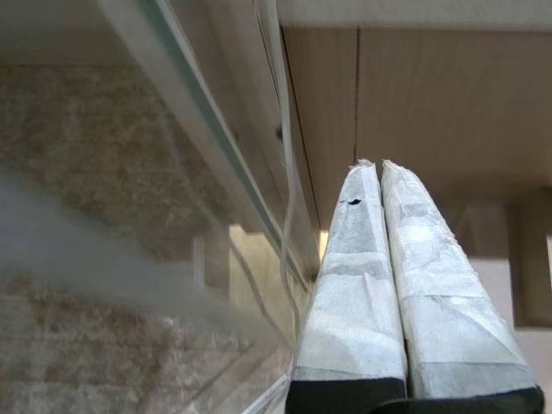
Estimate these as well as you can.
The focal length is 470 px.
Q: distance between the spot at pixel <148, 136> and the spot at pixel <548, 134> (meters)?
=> 0.900 m
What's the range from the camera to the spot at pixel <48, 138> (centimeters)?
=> 115.0 cm
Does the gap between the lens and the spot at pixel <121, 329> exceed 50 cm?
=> Yep
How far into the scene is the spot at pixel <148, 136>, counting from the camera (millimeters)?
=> 1126 mm
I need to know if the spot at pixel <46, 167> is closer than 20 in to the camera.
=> Nope
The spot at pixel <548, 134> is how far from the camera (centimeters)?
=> 43.9 cm
